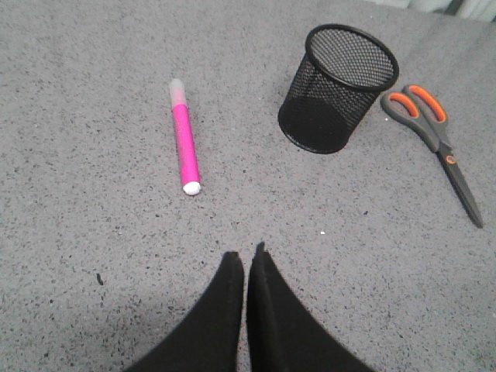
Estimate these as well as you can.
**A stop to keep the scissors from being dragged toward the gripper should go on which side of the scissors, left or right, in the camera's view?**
left

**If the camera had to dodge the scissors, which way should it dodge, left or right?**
left

